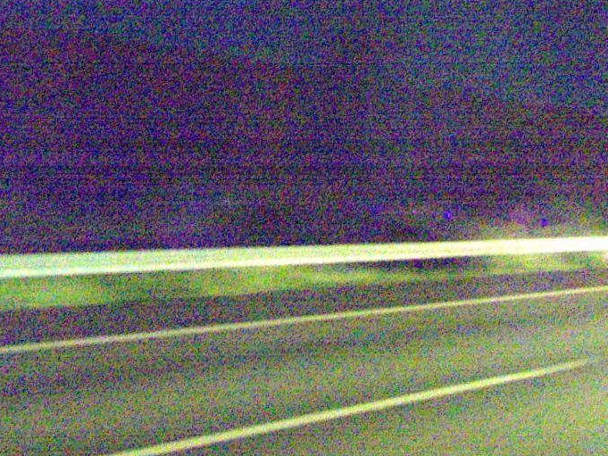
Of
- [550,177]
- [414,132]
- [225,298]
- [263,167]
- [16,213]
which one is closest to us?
[225,298]

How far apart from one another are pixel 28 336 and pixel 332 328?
3431mm

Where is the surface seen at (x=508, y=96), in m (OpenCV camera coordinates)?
(6.63, -4.10, 28.75)

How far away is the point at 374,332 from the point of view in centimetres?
1015

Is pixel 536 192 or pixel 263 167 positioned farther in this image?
pixel 536 192

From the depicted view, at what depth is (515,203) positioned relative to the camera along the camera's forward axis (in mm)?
26209

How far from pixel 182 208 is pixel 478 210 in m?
9.94

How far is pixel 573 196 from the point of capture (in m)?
29.3

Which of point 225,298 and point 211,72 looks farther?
point 211,72

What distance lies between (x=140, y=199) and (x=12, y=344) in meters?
10.5

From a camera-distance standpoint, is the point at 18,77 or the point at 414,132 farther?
the point at 414,132

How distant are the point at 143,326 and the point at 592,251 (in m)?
15.2

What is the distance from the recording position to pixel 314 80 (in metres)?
20.6

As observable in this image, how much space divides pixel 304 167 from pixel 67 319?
10286 millimetres

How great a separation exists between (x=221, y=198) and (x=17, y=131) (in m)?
4.81

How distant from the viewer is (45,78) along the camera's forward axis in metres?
18.3

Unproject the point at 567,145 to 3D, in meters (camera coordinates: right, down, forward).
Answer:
(9.19, -2.79, 31.02)

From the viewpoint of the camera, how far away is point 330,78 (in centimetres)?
2063

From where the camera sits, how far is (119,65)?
63.6 feet

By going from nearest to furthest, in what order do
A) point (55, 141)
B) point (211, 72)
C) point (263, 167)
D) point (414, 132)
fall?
1. point (55, 141)
2. point (211, 72)
3. point (263, 167)
4. point (414, 132)

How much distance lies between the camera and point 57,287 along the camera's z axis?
42.9ft

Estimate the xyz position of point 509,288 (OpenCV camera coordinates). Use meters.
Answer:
(3.55, 1.01, 15.46)

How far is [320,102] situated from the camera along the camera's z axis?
2072cm
